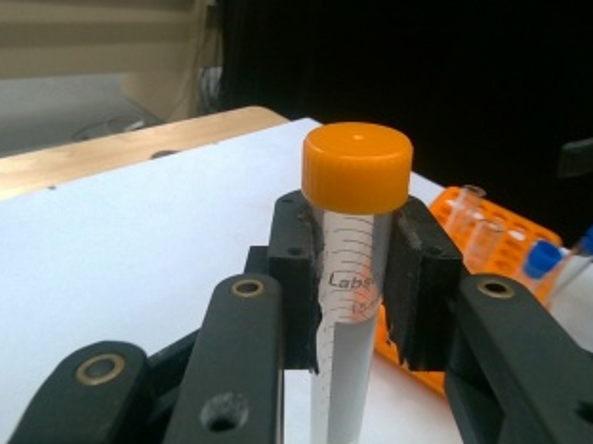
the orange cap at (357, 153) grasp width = 22 mm
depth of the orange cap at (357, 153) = 84 mm
